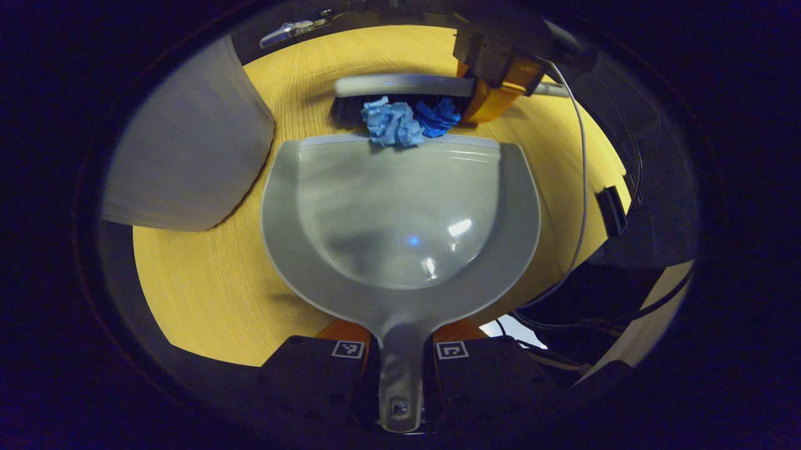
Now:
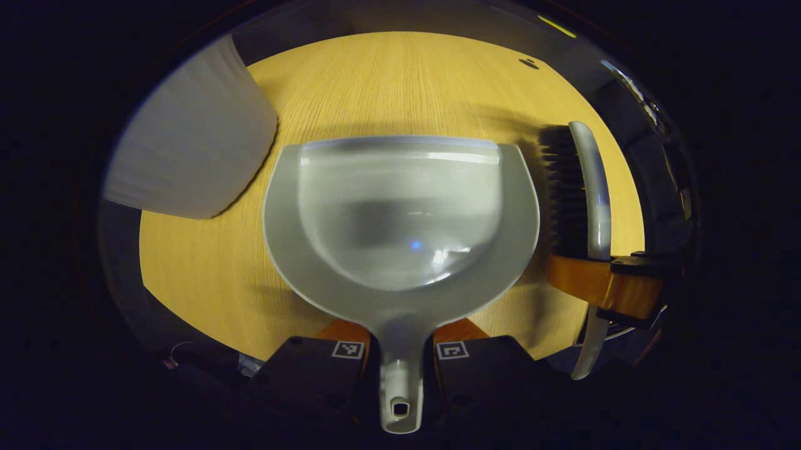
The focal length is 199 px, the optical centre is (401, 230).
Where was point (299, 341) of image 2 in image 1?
on the gripper
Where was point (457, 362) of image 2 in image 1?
on the gripper
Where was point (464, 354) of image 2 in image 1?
on the gripper
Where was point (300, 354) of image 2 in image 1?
on the gripper
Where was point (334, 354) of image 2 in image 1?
on the gripper
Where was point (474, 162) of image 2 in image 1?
moved
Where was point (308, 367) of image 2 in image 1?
on the gripper
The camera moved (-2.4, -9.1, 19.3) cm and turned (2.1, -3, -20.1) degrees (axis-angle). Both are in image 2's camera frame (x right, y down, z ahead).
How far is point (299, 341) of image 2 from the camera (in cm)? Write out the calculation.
Match in image 1: it moves with the camera, so can't triangulate
Depth by eye ≈ 7.3 cm
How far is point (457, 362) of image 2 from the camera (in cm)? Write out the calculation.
Match in image 1: it moves with the camera, so can't triangulate
Depth by eye ≈ 6.3 cm
